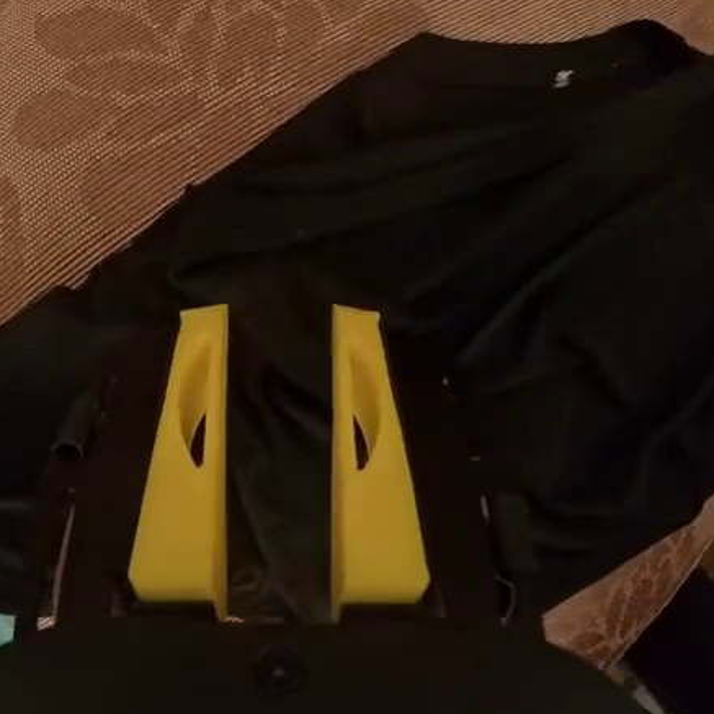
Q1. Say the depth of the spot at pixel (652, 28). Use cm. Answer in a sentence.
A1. Measured from the camera, the spot at pixel (652, 28) is 22.0 centimeters away.

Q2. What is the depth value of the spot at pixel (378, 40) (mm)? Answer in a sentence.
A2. The camera sees the spot at pixel (378, 40) at a depth of 191 millimeters.

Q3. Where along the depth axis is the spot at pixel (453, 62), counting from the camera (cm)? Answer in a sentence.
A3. The depth of the spot at pixel (453, 62) is 19.9 centimeters.

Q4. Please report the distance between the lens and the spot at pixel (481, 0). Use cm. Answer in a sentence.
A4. The distance from the camera to the spot at pixel (481, 0) is 20.2 centimeters.

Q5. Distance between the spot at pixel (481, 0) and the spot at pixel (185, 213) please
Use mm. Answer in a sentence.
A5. The straight-line distance between the spot at pixel (481, 0) and the spot at pixel (185, 213) is 199 millimeters.

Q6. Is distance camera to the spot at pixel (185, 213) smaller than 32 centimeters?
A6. Yes.

